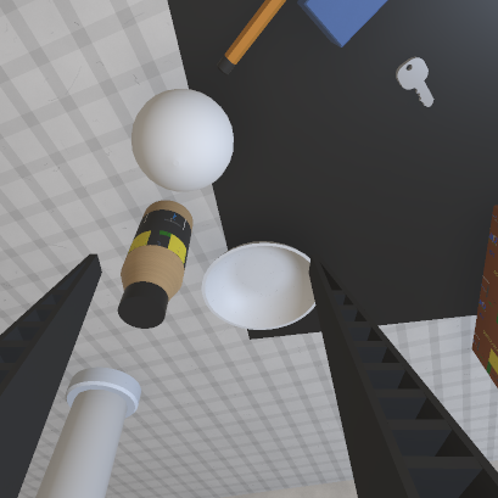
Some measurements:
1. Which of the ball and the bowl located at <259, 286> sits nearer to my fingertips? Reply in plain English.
Measured against the ball and the bowl, the gripper tips sit closer to the ball.
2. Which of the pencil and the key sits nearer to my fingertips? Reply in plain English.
Measured against the pencil and the key, the gripper tips sit closer to the pencil.
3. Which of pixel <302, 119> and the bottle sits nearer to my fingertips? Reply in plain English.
Measured against pixel <302, 119> and the bottle, the gripper tips sit closer to the bottle.
